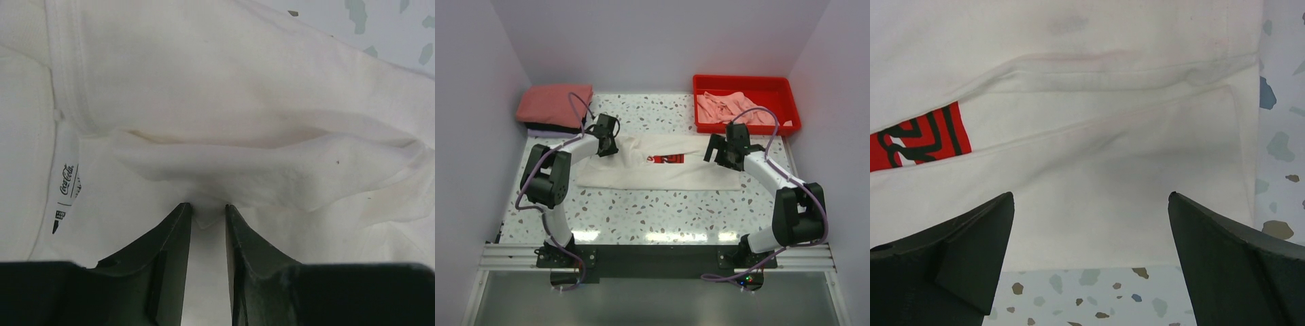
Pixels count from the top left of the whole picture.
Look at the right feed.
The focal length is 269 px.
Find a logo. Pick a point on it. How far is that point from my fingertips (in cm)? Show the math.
Where the fingertips would meet: at (1090, 199), depth ≈ 14.9 cm
Logo: at (917, 139), depth ≈ 23.7 cm
Forward = object depth − fingertip depth = 23.7 − 14.9 = 8.8 cm
Right of the fingertips ≈ -15.5 cm
Down from the fingertips ≈ -4.3 cm
Straight-line distance = √(forward² + right² + down²) = √(8.8² + (-15.5)² + (-4.3)²) = 18.3 cm
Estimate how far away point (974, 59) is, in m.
0.204
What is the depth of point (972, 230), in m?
0.098
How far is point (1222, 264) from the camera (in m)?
0.088
